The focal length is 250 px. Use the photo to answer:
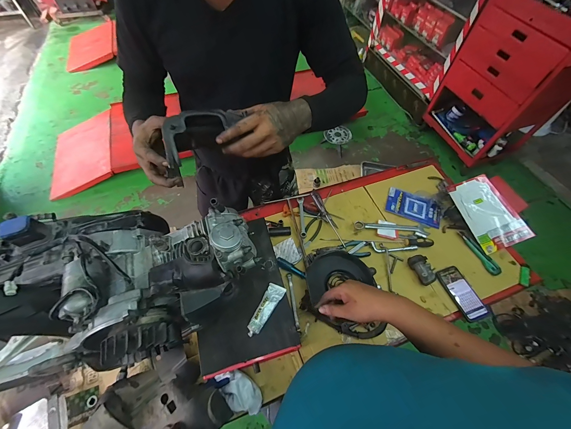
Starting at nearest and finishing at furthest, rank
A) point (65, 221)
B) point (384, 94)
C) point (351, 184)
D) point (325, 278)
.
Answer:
1. point (65, 221)
2. point (325, 278)
3. point (351, 184)
4. point (384, 94)

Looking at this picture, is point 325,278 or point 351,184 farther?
point 351,184

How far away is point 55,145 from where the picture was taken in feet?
6.768

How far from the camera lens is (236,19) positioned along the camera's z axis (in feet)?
1.688

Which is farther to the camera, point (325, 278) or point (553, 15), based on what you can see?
point (553, 15)

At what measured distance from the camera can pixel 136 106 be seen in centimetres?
62.1

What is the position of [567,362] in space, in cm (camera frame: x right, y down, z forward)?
(144.6, 75.7, 127.9)

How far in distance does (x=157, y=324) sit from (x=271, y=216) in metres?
0.556

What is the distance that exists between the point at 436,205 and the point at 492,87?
1.220 metres

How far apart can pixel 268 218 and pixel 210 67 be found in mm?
516

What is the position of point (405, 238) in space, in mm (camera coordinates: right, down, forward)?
(427, 86, 888)

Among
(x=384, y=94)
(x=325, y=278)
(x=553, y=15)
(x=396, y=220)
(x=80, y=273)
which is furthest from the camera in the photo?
(x=384, y=94)

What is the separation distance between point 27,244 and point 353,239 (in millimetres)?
862

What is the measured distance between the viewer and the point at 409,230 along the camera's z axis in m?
0.907

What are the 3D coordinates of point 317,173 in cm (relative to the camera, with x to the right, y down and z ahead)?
(24.9, -31.4, 191.3)

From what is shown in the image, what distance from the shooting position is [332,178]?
190.8 cm

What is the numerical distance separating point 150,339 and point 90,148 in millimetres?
2087

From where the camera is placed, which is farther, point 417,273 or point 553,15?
point 553,15

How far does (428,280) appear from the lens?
790 millimetres

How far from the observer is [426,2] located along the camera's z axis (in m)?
1.929

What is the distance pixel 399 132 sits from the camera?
220.8cm

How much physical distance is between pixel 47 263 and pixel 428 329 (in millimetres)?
709

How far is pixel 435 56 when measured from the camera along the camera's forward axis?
1.929m
